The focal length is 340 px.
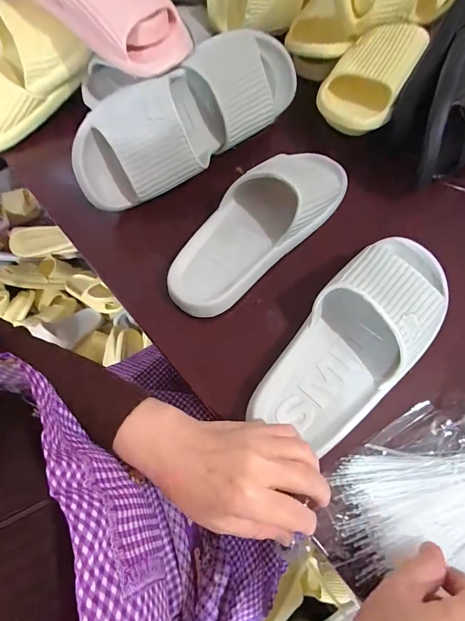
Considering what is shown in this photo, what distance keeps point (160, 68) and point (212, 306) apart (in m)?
0.280

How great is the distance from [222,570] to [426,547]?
257 mm

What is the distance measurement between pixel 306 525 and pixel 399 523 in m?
0.095

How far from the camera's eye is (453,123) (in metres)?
0.365

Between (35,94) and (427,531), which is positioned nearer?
(427,531)

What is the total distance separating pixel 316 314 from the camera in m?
0.340

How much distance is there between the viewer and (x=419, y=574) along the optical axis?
0.784 feet

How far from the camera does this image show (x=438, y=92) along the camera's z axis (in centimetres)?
35.7

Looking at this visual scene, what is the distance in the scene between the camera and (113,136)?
1.226ft

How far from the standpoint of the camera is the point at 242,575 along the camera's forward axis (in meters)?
0.414

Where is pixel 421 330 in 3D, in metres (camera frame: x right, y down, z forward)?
(0.175, 0.018, 0.311)

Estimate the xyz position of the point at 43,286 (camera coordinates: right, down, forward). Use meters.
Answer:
(-0.642, -0.081, 1.144)

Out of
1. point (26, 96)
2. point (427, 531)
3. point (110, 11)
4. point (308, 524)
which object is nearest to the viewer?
point (308, 524)

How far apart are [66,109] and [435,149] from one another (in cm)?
47.9

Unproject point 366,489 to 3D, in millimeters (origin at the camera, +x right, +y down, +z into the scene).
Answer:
(118, 157, 294)

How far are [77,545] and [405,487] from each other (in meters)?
0.261

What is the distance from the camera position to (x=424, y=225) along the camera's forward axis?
0.419 metres

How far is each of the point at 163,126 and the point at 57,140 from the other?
189mm

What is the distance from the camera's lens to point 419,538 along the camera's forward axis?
0.886ft

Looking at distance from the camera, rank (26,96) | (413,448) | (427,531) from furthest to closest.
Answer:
(26,96)
(413,448)
(427,531)

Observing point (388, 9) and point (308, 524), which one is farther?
point (388, 9)

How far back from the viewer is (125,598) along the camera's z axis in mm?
172

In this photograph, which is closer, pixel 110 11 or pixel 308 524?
pixel 308 524
